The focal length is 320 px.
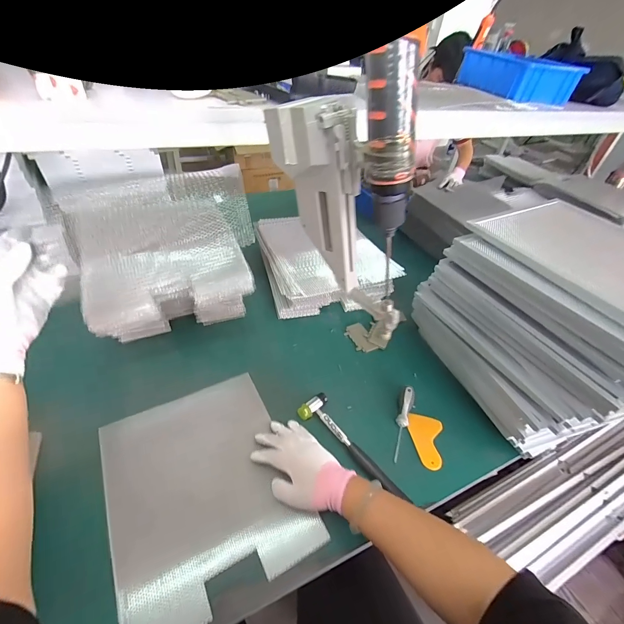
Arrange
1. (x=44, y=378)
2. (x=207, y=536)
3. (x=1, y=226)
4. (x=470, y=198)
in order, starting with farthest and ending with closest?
(x=470, y=198) → (x=1, y=226) → (x=44, y=378) → (x=207, y=536)

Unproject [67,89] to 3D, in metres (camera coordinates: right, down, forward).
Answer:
(-0.284, -0.258, 0.370)

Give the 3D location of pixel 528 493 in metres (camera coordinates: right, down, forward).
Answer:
(0.543, 0.456, 0.802)

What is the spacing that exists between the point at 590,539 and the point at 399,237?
945 mm

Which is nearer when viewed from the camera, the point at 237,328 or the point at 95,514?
the point at 95,514

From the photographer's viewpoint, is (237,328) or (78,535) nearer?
(78,535)

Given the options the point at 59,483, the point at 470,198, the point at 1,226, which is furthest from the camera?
the point at 470,198

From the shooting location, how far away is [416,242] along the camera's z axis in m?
1.08

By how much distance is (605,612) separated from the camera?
779mm

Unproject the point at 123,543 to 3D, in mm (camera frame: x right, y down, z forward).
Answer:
(-260, 319, 439)

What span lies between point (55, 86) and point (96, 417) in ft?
1.70

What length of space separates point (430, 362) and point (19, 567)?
2.308ft

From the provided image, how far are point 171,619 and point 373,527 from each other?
0.27 meters

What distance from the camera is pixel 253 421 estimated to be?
1.889 ft

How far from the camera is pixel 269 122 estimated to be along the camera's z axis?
28.1 centimetres

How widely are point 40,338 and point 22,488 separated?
400mm

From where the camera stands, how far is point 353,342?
0.76 meters

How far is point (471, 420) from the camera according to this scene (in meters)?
0.63

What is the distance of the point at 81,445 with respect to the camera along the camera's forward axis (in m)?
0.56

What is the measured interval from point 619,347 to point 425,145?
61.43 inches

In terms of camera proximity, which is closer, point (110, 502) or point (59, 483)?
point (110, 502)

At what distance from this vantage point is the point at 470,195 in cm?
121.0

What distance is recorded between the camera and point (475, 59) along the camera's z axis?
77.8 cm
